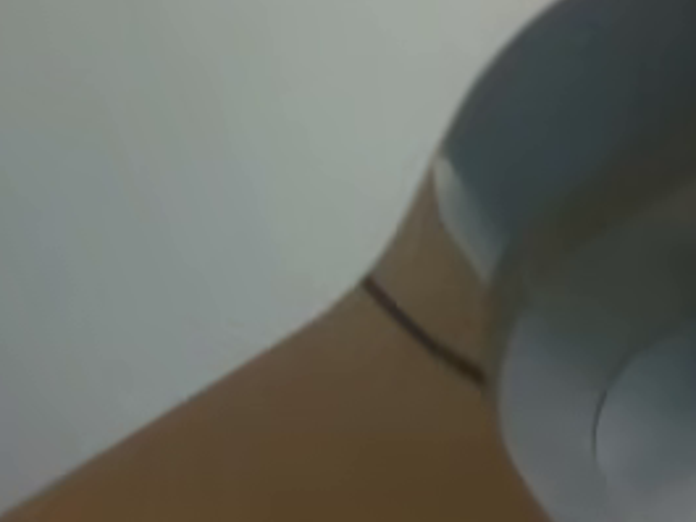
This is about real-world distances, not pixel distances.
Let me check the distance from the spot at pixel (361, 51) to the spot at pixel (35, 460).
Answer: 90 millimeters.
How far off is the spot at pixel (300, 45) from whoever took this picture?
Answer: 239 millimeters.
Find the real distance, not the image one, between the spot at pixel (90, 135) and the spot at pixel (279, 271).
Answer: 37 millimeters.
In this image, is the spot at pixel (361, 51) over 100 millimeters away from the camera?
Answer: Yes.
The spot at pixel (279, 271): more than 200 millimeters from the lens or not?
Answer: Yes.
